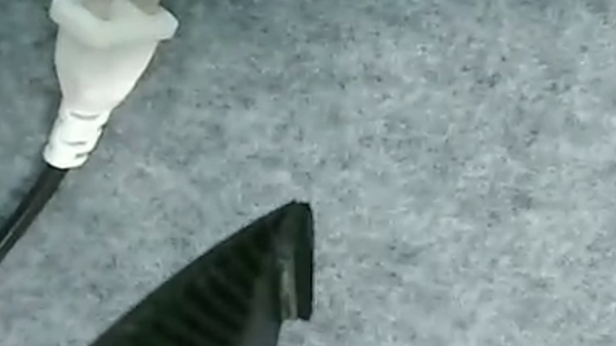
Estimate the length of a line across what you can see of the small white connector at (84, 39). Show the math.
Actual span: about 2.2 cm
Edge pixels: (50, 15), (139, 77)
Apparent span = sqrt((139 - 50)^2 + (77 - 15)^2) = 108 px
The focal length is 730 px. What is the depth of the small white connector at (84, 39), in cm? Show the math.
Distance = focal length * actual span / apparent span = 730 * 2.2 / 108 = 14.9 cm
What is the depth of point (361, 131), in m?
0.17
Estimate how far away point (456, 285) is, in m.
0.18
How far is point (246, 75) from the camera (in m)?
0.17
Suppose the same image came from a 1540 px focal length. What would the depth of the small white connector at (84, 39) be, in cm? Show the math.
Distance = focal length * actual span / apparent span = 1540 * 2.2 / 108 = 31.4 cm
